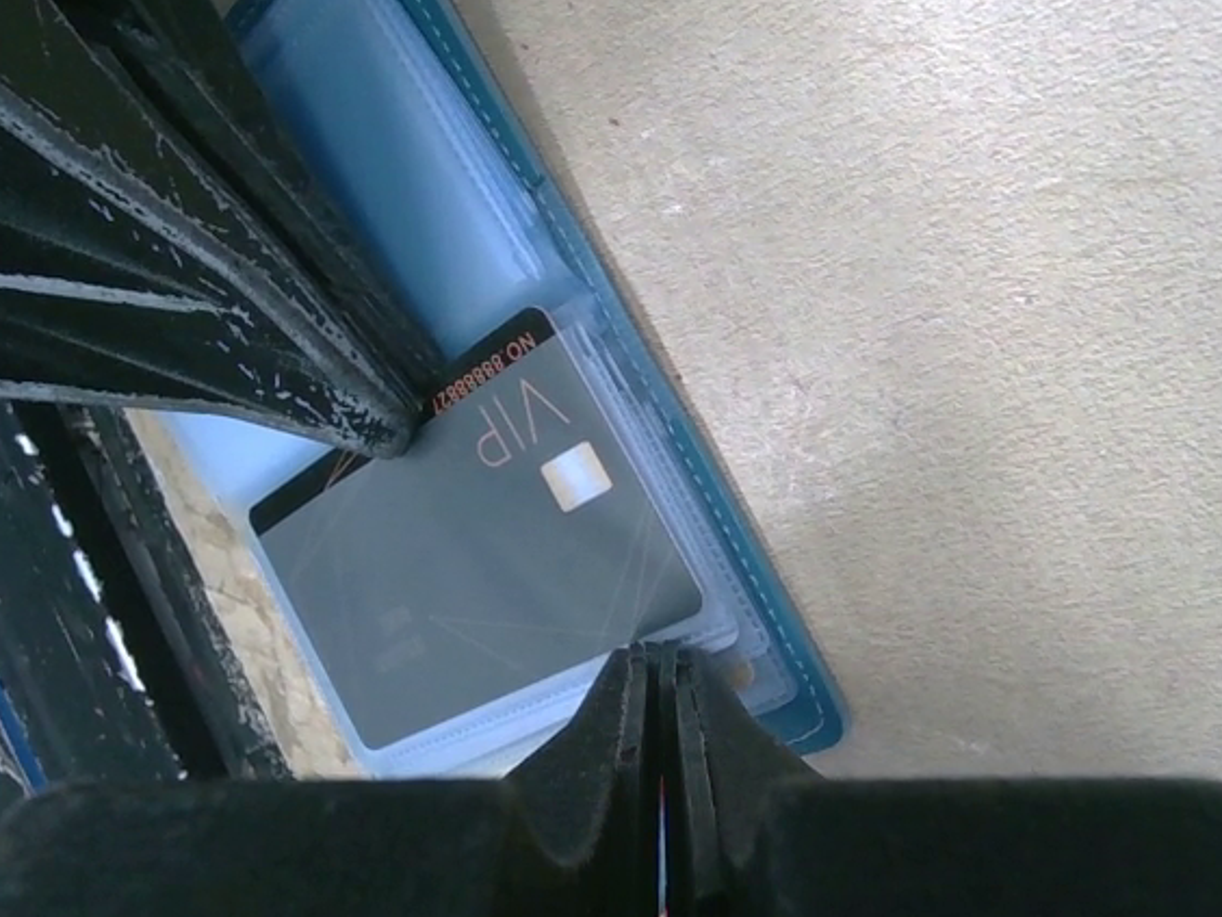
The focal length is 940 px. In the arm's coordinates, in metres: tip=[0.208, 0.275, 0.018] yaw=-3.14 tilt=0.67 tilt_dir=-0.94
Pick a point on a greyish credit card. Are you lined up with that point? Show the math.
Greyish credit card: at (479, 564)
Where the gripper would land if it went straight down: (699, 657)
Gap right in the image ≈ -0.039 m
Gap up in the image ≈ 0.014 m
Image right, in the arm's axes = (cos(yaw), sin(yaw)) = (cos(-3.14), sin(-3.14)) = (-1.000, -0.002)
Image up, in the arm's axes = (-sin(yaw), cos(yaw)) = (0.002, -1.000)
Move = gap right × image right + gap up × image up = -0.039 × (-1.000, -0.002) + 0.014 × (0.002, -1.000) = (0.039, -0.014) m
Target = tip + move = (0.208, 0.275) + (0.039, -0.014) = (0.247, 0.261) m
Distance to move = √(0.039² + (-0.014)²) = 0.041 m
Lined up (within 0.02 m)? 0.041 ≥ 0.02, so no
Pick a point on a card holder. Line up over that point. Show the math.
Card holder: at (365, 61)
Where the gripper would land if it went straight down: (699, 657)
Gap right in the image ≈ -0.056 m
Gap up in the image ≈ 0.098 m
Image right, in the arm's axes = (cos(yaw), sin(yaw)) = (cos(-3.14), sin(-3.14)) = (-1.000, -0.002)
Image up, in the arm's axes = (-sin(yaw), cos(yaw)) = (0.002, -1.000)
Move = gap right × image right + gap up × image up = -0.056 × (-1.000, -0.002) + 0.098 × (0.002, -1.000) = (0.056, -0.098) m
Target = tip + move = (0.208, 0.275) + (0.056, -0.098) = (0.264, 0.177) m
Distance to move = √(0.056² + (-0.098)²) = 0.113 m
Lined up to begin with (within 0.02 m)? 0.113 ≥ 0.02, so no
